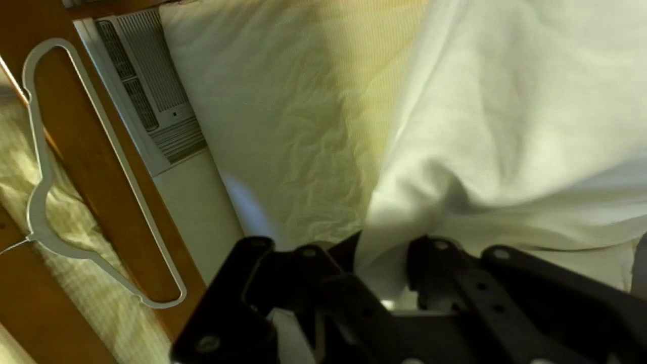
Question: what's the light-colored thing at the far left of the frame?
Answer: A clothes hanger

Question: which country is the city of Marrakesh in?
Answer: Marrakesh is in Morocco.

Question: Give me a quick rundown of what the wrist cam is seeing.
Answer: A black gripper at the bottom is pinching a piece of white fabric that fills much of the right side. Behind it is pale yellowish fabric or padding, with brown wood and more cloth along the left. There's also a light-colored hanger and a white vented panel toward the upper left.

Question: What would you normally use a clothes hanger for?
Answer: It's for hanging up clothes like shirts or jackets so they stay neat.

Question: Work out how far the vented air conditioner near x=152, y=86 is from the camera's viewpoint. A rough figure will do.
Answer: Maybe 1509 millimetres.

